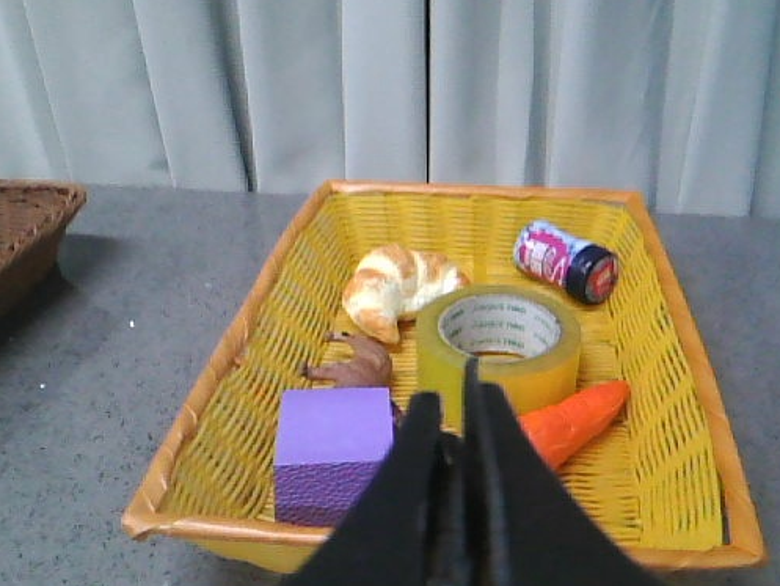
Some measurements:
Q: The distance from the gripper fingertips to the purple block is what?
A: around 29 cm
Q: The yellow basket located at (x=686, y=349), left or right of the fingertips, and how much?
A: right by 14 cm
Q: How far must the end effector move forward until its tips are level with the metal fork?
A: not in this picture
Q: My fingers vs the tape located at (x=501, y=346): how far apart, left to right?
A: right by 4 cm
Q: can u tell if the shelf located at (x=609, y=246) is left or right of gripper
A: can't see any shelf
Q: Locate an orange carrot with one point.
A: (x=573, y=421)
